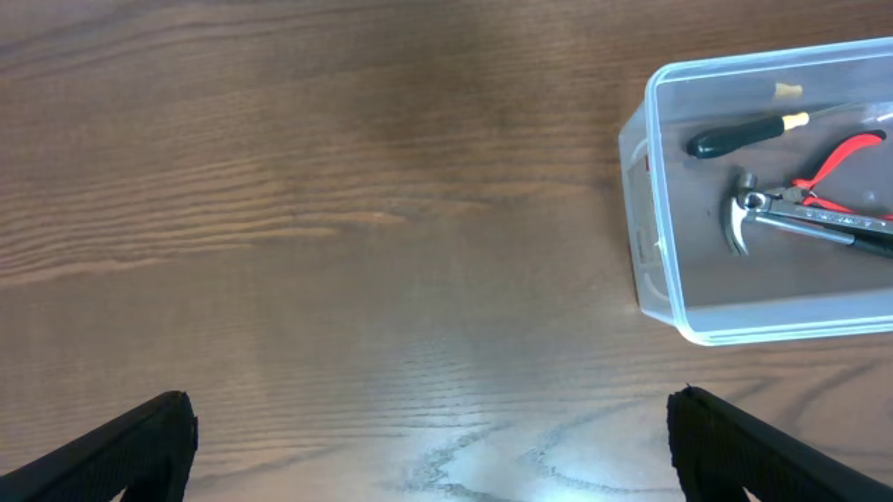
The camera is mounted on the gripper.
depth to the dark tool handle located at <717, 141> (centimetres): 37.1
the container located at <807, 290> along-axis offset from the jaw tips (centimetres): 25.7
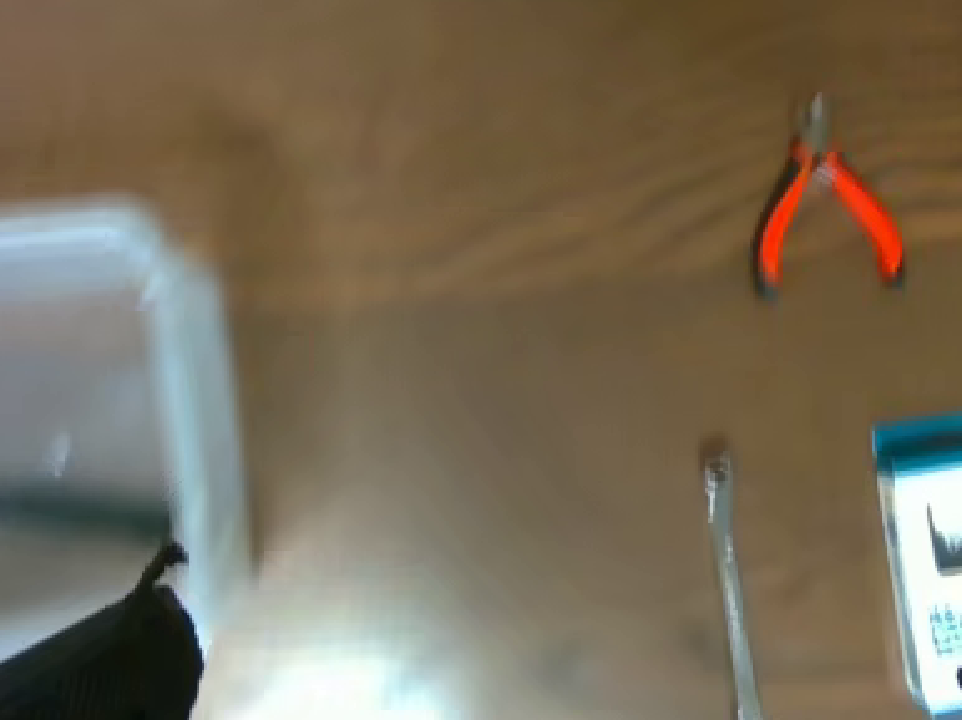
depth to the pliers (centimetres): 42.3
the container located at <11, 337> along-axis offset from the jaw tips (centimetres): 28.5
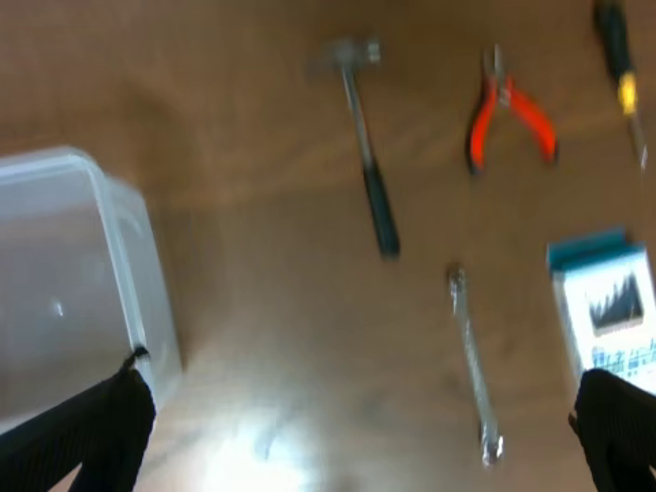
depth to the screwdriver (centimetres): 38.2
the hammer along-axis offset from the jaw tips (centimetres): 33.8
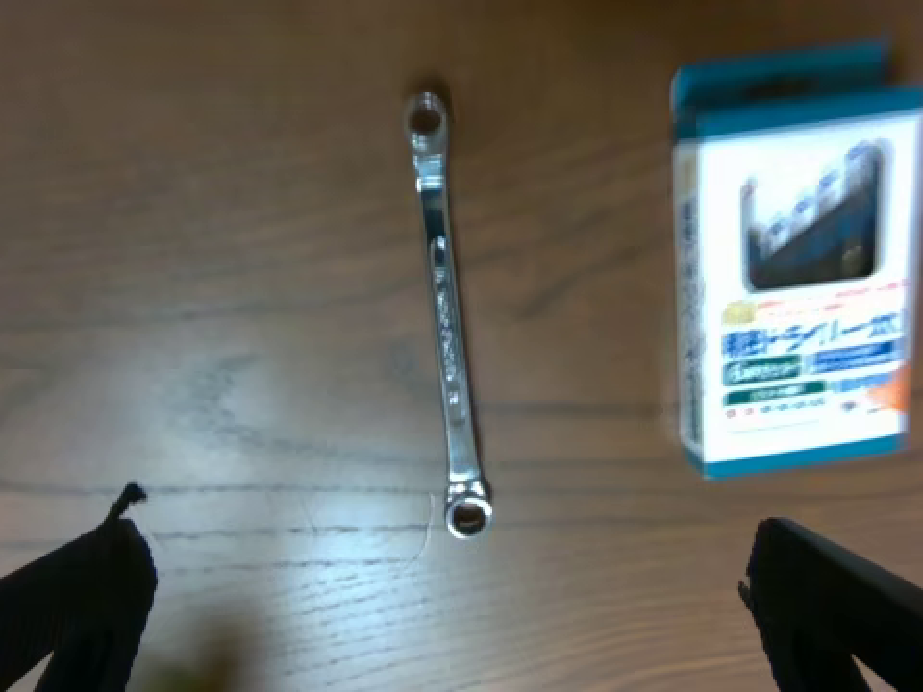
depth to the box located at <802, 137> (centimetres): 20.3
